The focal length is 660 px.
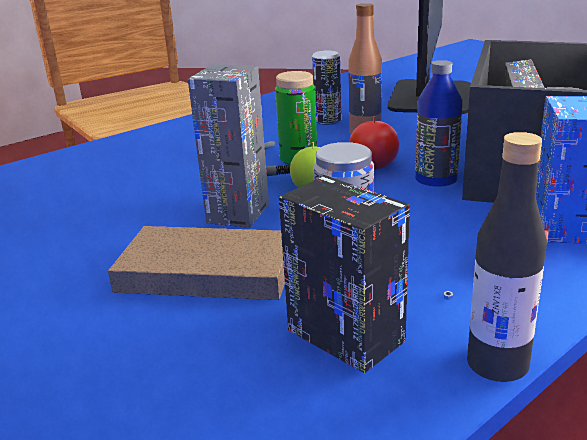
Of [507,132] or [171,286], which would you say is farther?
[507,132]

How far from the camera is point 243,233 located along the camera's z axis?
837mm

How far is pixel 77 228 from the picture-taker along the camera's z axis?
94.3 centimetres

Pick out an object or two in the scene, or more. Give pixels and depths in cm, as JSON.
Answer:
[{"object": "bottle", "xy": [438, 128], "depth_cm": 96.4}, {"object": "box", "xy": [345, 269], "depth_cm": 59.6}]

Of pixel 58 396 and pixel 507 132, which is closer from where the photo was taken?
pixel 58 396

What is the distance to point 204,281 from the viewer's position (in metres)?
0.758

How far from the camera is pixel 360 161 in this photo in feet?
2.816

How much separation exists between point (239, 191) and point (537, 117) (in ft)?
1.358

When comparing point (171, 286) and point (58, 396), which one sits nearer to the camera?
point (58, 396)

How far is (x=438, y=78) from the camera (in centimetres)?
95.1

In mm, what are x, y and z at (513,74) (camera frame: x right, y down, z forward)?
(350, -232, 1031)

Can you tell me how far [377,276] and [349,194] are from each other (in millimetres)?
84

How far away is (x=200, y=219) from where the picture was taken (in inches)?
37.32

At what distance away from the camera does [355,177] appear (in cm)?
86.1

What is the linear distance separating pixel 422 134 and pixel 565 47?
1.072ft

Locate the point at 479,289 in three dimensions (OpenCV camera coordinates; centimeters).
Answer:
(16.7, 6.3, 58.5)

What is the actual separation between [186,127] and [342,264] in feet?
2.593

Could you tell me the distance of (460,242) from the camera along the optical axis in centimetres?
84.8
